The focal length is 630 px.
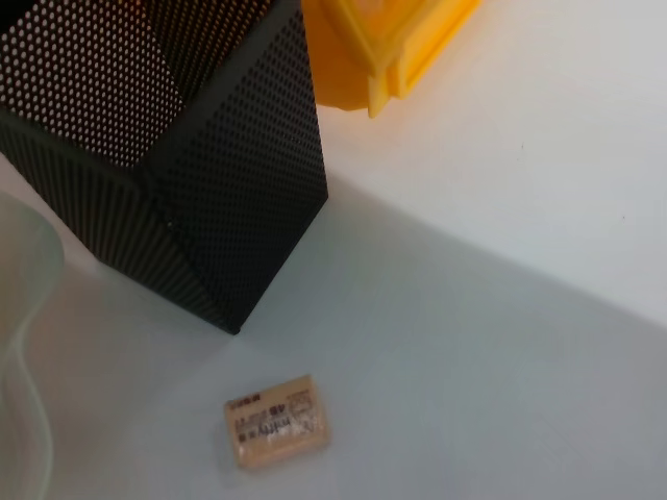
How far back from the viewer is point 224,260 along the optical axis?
20.5 cm

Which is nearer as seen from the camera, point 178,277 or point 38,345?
point 178,277

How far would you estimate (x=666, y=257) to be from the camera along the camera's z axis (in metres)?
0.242

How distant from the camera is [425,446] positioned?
21.7 cm

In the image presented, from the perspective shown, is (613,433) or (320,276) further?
(320,276)

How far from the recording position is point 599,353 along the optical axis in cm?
22.7

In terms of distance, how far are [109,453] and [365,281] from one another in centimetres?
11.1

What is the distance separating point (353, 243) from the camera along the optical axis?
10.09 inches

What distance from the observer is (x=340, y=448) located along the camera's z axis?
0.219 m

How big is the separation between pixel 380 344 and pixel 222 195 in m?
0.088

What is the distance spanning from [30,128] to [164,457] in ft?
0.402

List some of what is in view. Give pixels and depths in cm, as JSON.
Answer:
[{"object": "eraser", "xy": [276, 422], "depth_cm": 21.3}]

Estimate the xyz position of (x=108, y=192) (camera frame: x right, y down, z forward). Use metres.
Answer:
(-0.056, -0.016, 0.165)

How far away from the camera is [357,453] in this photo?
0.218 m

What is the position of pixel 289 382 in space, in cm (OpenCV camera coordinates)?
(-1.3, 4.5, 21.8)

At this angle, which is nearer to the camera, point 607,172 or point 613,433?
point 613,433

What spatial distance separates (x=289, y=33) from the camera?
0.584 feet

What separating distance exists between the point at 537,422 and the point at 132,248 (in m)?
0.147
